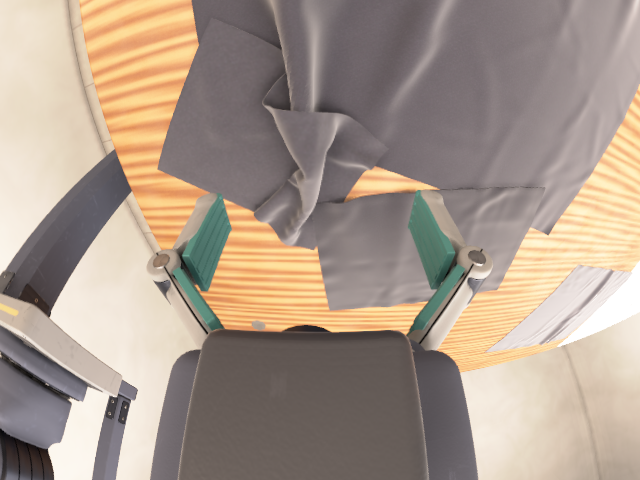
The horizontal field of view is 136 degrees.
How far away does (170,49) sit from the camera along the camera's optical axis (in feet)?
0.648

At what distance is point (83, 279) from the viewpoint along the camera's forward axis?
34.25 inches

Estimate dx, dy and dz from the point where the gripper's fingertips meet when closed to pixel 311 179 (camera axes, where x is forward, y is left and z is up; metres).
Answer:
(0.121, 0.008, 0.042)

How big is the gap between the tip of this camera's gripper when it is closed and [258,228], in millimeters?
246

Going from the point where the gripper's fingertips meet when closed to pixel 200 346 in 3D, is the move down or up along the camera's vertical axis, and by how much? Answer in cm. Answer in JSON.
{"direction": "down", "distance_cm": 5.1}

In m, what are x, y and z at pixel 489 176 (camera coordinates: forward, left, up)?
(0.299, -0.223, 0.084)

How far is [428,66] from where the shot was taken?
8.43 inches

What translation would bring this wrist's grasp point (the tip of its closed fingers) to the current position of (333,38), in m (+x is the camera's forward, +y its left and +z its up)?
(0.064, -0.013, 0.169)

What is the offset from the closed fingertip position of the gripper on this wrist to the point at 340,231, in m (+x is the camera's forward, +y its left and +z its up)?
(0.230, -0.029, -0.005)

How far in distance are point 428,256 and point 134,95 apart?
1.091 ft

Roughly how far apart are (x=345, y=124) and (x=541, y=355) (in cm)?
368.4

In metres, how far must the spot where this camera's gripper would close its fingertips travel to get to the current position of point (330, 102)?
0.166

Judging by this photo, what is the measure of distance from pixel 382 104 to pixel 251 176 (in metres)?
0.170

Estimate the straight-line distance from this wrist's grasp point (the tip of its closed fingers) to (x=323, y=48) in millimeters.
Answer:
171

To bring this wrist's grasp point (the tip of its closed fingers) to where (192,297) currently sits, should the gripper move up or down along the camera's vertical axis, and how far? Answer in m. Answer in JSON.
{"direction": "down", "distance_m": 0.035}

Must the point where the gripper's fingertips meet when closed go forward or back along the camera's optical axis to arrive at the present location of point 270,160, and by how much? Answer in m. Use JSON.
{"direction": "forward", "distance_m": 0.160}

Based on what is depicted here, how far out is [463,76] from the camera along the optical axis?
21.8 centimetres

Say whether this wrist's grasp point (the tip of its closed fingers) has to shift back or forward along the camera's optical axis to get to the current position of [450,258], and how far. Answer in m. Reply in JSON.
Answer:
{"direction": "back", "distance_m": 0.039}

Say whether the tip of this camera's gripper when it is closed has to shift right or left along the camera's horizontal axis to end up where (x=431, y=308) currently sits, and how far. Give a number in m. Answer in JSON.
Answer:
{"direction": "right", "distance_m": 0.035}

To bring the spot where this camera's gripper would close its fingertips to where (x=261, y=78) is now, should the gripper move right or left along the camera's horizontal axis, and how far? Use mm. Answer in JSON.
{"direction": "left", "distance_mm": 57}
